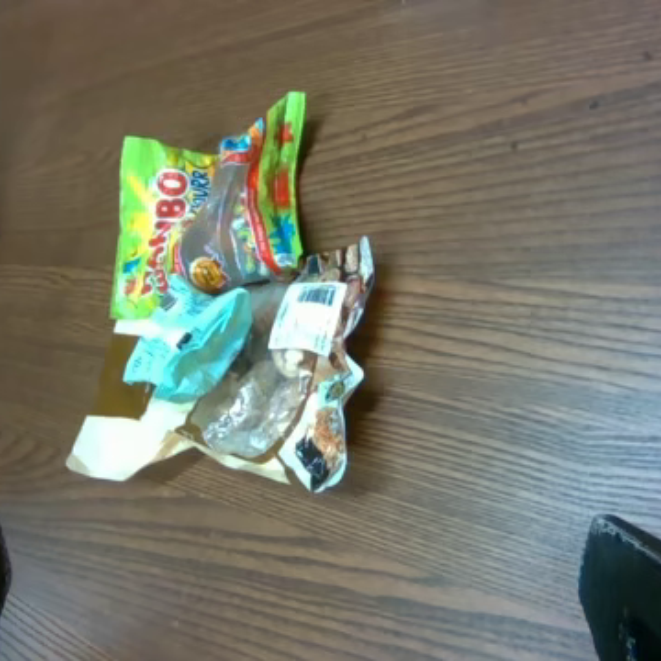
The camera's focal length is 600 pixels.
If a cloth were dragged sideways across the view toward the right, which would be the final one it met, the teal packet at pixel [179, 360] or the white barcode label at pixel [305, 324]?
the white barcode label

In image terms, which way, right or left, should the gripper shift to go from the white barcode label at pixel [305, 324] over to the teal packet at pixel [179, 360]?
left

